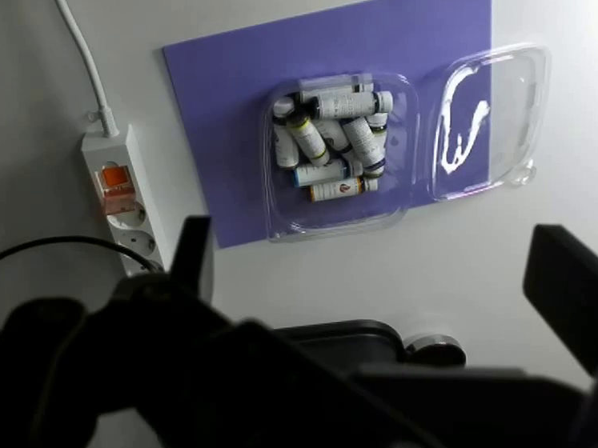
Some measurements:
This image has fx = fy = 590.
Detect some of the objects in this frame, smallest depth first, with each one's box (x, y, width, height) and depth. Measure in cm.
- small white vial: [309, 91, 84, 28]; 58.0 cm
- small white vial: [287, 110, 43, 56]; 59.7 cm
- white power strip: [82, 126, 92, 149]; 59.7 cm
- small white vial: [342, 117, 43, 59]; 61.0 cm
- small white vial: [313, 120, 37, 32]; 61.4 cm
- small white vial: [272, 97, 27, 73]; 62.3 cm
- small white vial: [294, 158, 69, 29]; 64.0 cm
- small white vial: [310, 178, 68, 24]; 65.5 cm
- clear plastic container: [424, 44, 126, 157]; 67.0 cm
- clear plastic container: [261, 73, 160, 168]; 69.6 cm

